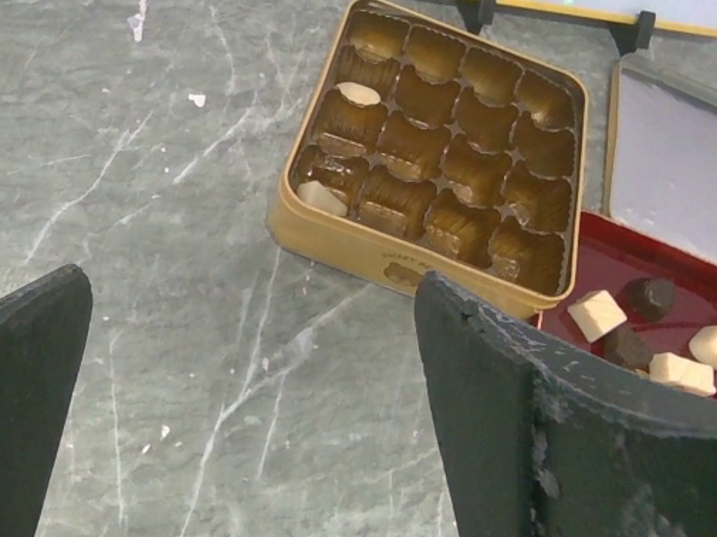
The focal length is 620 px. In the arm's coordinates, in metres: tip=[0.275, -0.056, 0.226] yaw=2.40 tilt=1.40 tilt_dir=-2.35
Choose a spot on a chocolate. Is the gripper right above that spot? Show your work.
Chocolate: pixel (646, 294)
Spot straight below the gripper: (174, 427)
Error right in the image ≈ 0.304 m
Error up in the image ≈ 0.093 m
Image right, in the arm's axes = (cos(yaw), sin(yaw)) = (cos(2.40), sin(2.40)) = (-0.737, 0.675)
Image up, in the arm's axes = (-sin(yaw), cos(yaw)) = (-0.675, -0.737)
Move = error right · image right + error up · image up = 0.304 · (-0.737, 0.675) + 0.093 · (-0.675, -0.737) = (-0.287, 0.137) m
New position = tip + move = (0.275, -0.056) + (-0.287, 0.137) = (-0.012, 0.081) m
Distance to move = √((-0.287)² + 0.137²) = 0.318 m
Lined up (within 0.02 m)? 0.318 ≥ 0.02, so no
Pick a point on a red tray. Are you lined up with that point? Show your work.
Red tray: pixel (621, 255)
Spot straight below the gripper: (174, 427)
Error right in the image ≈ 0.307 m
Error up in the image ≈ 0.130 m
Image right, in the arm's axes = (cos(yaw), sin(yaw)) = (cos(2.40), sin(2.40)) = (-0.737, 0.675)
Image up, in the arm's axes = (-sin(yaw), cos(yaw)) = (-0.675, -0.737)
Move = error right · image right + error up · image up = 0.307 · (-0.737, 0.675) + 0.130 · (-0.675, -0.737) = (-0.314, 0.111) m
New position = tip + move = (0.275, -0.056) + (-0.314, 0.111) = (-0.039, 0.055) m
Distance to move = √((-0.314)² + 0.111²) = 0.333 m
Lined up (within 0.02 m)? 0.333 ≥ 0.02, so no
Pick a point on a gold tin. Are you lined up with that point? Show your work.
Gold tin: pixel (446, 162)
Spot straight below the gripper: (174, 427)
Error right in the image ≈ 0.159 m
Error up in the image ≈ 0.166 m
Image right, in the arm's axes = (cos(yaw), sin(yaw)) = (cos(2.40), sin(2.40)) = (-0.737, 0.675)
Image up, in the arm's axes = (-sin(yaw), cos(yaw)) = (-0.675, -0.737)
Move = error right · image right + error up · image up = 0.159 · (-0.737, 0.675) + 0.166 · (-0.675, -0.737) = (-0.229, -0.015) m
New position = tip + move = (0.275, -0.056) + (-0.229, -0.015) = (0.046, -0.071) m
Distance to move = √((-0.229)² + (-0.015)²) = 0.229 m
Lined up (within 0.02 m)? 0.229 ≥ 0.02, so no
